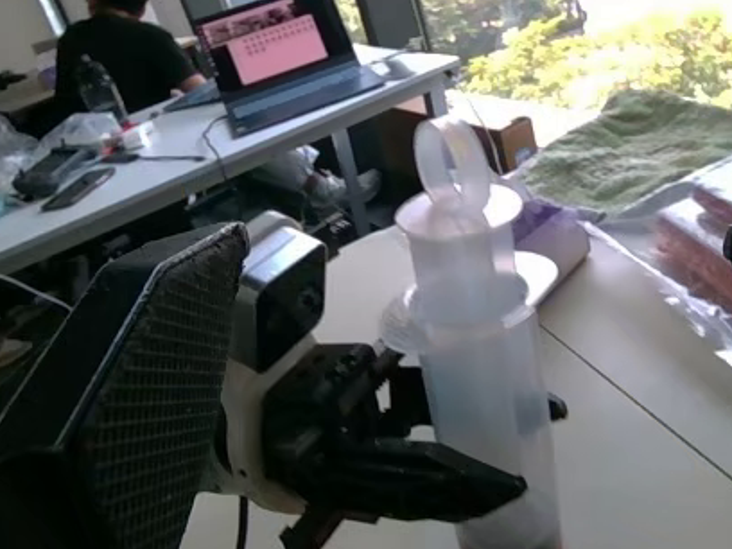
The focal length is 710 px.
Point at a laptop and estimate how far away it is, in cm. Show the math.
Position in the image: (282, 52)
Edges: (218, 78), (346, 33)
Size in the image = sqrt((346 - 218)^2 + (78 - 33)^2) = 136 px
True size: about 32.1 cm
Distance = focal length * true size / size in the image = 710 * 32.1 / 136 = 167.6 cm
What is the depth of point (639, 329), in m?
0.53
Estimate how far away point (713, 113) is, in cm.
80.9
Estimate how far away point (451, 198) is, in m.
0.24
